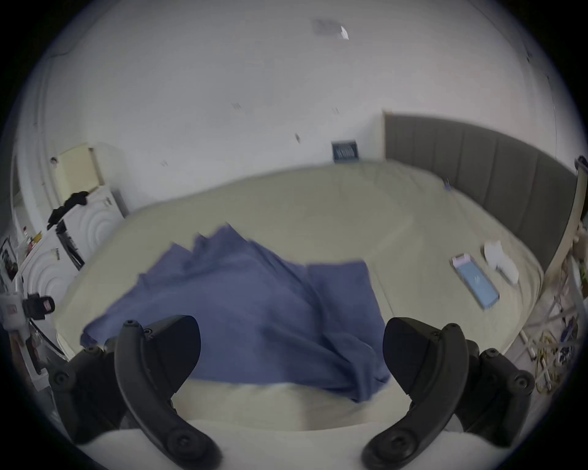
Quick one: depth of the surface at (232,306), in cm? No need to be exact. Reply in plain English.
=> In camera coordinates, the surface at (232,306) has a depth of 25 cm.
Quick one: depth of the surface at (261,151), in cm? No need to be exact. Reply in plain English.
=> In camera coordinates, the surface at (261,151) has a depth of 102 cm.
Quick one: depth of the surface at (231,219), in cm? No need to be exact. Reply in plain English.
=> In camera coordinates, the surface at (231,219) has a depth of 57 cm.
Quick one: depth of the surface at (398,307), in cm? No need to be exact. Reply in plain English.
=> In camera coordinates, the surface at (398,307) has a depth of 25 cm.
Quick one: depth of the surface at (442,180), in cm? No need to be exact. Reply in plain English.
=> In camera coordinates, the surface at (442,180) has a depth of 52 cm.
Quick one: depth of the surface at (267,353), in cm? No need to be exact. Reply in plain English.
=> In camera coordinates, the surface at (267,353) has a depth of 19 cm.
